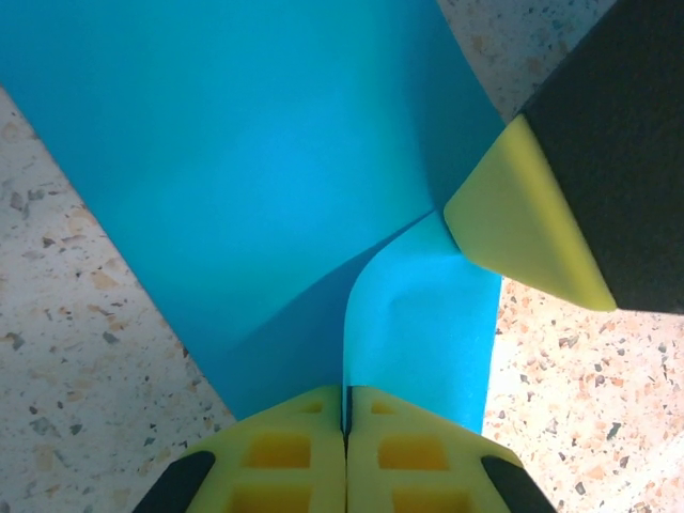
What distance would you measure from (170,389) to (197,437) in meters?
0.012

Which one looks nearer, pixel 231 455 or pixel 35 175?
pixel 231 455

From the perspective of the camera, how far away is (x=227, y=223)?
91 mm

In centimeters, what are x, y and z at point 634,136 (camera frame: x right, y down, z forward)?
(4.0, -1.6, 5.7)

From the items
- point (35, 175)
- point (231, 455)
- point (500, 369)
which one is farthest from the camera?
point (500, 369)

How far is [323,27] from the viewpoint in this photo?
9.7 centimetres

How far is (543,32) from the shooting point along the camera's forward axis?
0.112 meters

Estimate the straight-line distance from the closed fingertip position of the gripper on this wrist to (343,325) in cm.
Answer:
1.8

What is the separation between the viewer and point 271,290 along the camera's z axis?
0.305ft

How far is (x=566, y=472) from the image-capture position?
0.109 meters

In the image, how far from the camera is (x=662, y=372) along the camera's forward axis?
0.117 meters

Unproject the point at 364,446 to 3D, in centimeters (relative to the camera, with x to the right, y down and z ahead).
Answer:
(0.4, 3.0, 6.6)

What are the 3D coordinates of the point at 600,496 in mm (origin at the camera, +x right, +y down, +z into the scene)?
(70, 65, 111)

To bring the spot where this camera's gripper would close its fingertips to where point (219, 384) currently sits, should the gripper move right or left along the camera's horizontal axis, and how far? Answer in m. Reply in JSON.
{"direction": "left", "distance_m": 0.028}

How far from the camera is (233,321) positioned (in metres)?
0.091

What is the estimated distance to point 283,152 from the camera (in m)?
0.094

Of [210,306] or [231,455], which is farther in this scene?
[210,306]

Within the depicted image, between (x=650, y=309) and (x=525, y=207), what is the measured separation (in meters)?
0.024

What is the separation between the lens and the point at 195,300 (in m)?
0.089

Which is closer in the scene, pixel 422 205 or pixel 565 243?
pixel 565 243

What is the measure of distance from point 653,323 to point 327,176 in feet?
0.332

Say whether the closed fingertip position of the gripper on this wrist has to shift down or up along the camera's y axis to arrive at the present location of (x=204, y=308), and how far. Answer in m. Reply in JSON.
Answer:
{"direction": "up", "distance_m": 0.023}

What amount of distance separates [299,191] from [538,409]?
0.083 m

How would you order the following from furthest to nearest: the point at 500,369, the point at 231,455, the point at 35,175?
the point at 500,369, the point at 35,175, the point at 231,455

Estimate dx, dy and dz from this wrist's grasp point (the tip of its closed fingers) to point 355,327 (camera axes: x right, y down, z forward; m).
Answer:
(0.002, -0.018, 0.003)

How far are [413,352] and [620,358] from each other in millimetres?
62
